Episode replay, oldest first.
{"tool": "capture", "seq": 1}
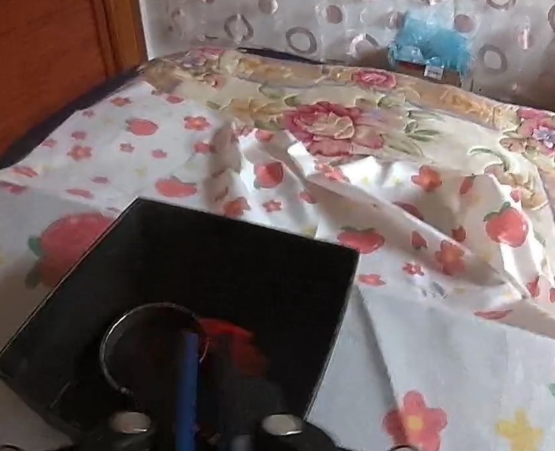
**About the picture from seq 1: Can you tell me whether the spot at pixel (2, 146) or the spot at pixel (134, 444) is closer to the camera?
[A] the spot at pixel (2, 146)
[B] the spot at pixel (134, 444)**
B

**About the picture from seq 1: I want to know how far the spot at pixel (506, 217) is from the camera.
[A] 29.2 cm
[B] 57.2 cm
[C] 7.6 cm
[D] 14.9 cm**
B

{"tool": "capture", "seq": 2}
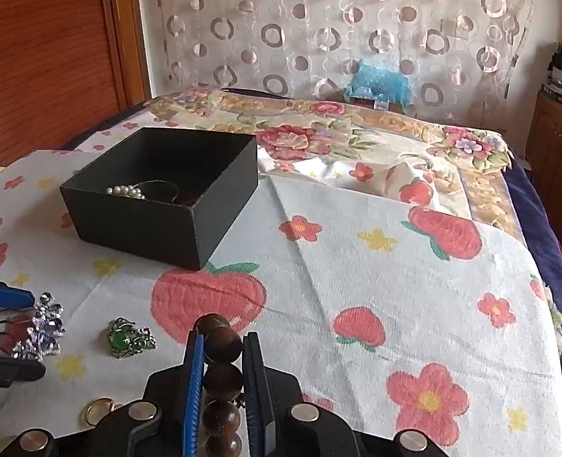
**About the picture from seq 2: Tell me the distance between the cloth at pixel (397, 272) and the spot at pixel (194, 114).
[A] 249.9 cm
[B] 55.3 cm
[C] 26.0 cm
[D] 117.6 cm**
D

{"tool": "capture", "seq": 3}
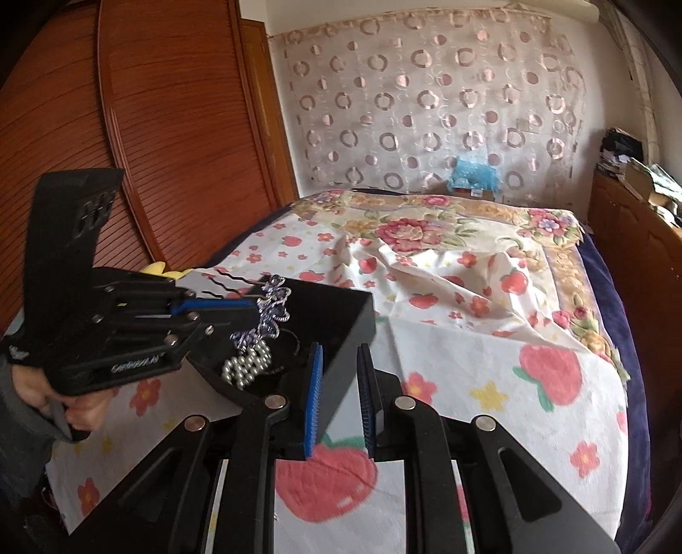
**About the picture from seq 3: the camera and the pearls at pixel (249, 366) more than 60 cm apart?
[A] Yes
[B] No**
B

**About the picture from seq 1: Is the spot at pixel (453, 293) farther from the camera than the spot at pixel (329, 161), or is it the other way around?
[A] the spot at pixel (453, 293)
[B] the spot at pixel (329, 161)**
B

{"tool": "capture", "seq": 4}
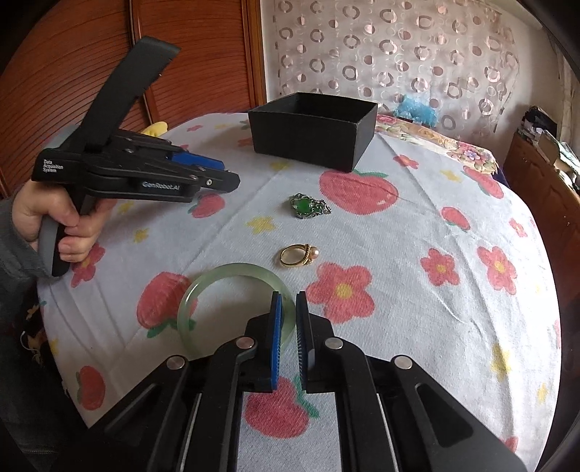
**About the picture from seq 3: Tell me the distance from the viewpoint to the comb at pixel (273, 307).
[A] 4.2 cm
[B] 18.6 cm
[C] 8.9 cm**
B

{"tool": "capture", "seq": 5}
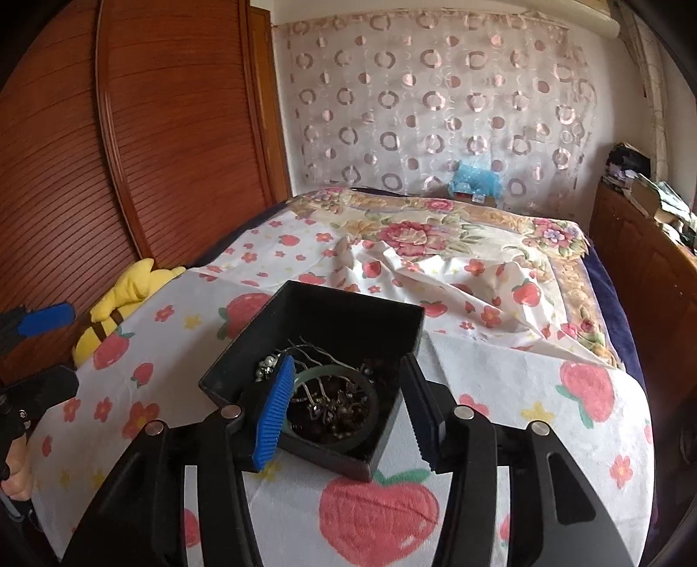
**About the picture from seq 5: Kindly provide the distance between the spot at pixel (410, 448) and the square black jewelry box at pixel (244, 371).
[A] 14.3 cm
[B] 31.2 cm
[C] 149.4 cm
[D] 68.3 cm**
A

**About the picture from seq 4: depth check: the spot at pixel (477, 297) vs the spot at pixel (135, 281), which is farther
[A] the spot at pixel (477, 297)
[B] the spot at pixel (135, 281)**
B

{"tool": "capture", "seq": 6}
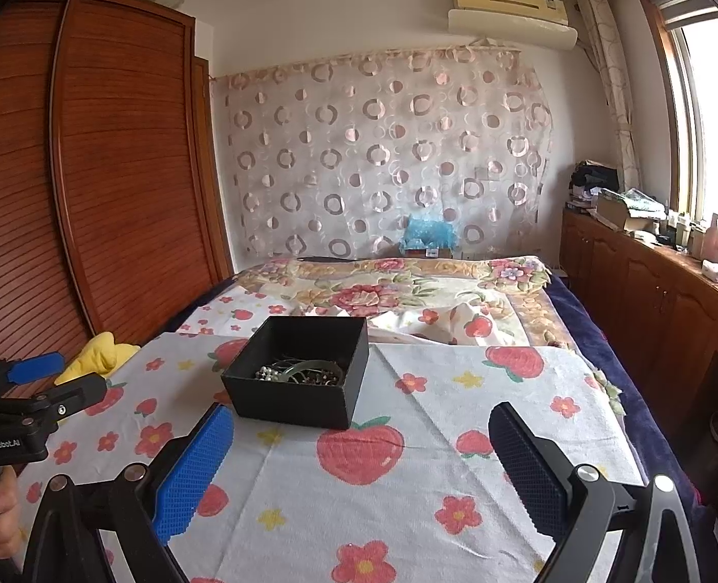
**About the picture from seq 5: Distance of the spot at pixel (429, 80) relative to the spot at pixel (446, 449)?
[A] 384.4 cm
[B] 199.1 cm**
B

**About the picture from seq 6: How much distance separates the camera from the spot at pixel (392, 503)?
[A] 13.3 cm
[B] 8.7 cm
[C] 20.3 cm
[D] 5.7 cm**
C

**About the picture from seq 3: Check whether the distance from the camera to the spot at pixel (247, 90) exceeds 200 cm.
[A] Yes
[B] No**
B

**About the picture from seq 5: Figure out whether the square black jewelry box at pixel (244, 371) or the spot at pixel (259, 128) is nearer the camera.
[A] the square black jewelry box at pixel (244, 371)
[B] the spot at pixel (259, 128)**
A

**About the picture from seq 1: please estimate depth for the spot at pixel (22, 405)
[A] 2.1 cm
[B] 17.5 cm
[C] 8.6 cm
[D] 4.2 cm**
B

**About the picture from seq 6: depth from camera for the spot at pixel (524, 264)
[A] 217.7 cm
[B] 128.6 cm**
B

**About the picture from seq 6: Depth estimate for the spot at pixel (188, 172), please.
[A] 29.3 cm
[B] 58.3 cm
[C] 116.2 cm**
C

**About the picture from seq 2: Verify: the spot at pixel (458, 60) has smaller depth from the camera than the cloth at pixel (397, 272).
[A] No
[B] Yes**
A

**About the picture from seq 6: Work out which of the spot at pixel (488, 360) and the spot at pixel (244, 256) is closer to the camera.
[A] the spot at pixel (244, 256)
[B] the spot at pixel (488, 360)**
B

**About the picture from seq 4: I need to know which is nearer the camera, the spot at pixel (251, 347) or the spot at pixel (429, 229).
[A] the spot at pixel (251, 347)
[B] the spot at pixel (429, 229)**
A

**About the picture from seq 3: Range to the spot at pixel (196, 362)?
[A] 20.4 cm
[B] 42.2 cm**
A

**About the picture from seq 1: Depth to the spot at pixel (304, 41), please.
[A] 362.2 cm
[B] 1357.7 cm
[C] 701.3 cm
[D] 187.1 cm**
D

